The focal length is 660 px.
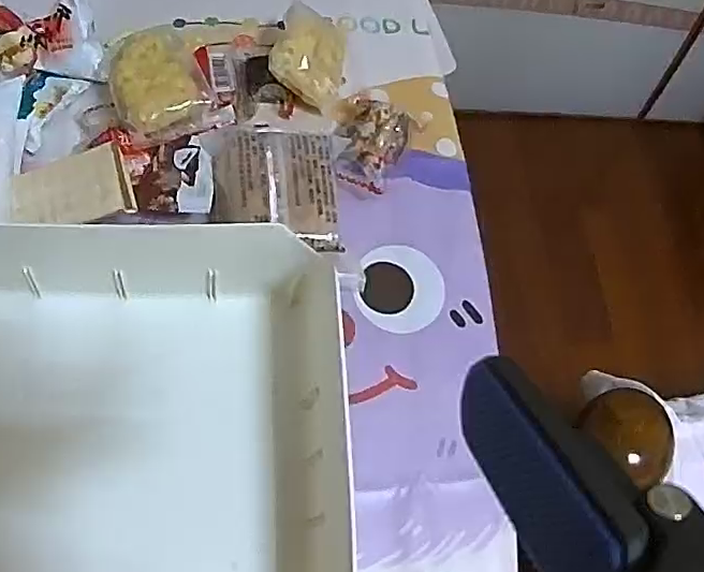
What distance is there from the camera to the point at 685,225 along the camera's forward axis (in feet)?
4.768

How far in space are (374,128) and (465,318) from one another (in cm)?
15.6

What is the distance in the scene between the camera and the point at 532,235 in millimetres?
1351

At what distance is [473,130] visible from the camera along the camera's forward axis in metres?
1.439

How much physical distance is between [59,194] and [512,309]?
100.7 centimetres

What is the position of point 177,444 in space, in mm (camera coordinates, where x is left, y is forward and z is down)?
(103, 388, 100)

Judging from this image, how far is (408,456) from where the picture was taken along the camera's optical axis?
0.416 m

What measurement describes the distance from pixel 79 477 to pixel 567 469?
1.135ft

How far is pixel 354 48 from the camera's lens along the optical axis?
0.563 m

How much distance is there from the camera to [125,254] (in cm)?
37.2

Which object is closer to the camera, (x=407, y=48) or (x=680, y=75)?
(x=407, y=48)

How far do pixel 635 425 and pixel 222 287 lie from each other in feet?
1.311

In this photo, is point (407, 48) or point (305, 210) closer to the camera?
point (305, 210)

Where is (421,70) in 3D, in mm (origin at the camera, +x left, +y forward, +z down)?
(-67, 563, -188)

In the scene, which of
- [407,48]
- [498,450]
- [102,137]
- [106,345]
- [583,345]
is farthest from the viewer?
[583,345]

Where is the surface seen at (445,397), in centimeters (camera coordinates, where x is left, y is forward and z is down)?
(-6.5, 43.7, 7.5)

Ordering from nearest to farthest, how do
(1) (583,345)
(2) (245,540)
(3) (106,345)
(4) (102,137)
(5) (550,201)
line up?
1. (2) (245,540)
2. (3) (106,345)
3. (4) (102,137)
4. (1) (583,345)
5. (5) (550,201)

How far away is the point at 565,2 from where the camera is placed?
1176 mm

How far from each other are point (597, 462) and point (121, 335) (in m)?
0.366

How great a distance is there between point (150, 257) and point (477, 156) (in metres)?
1.135

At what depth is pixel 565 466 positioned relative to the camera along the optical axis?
0.094 metres

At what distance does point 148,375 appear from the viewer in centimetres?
40.3
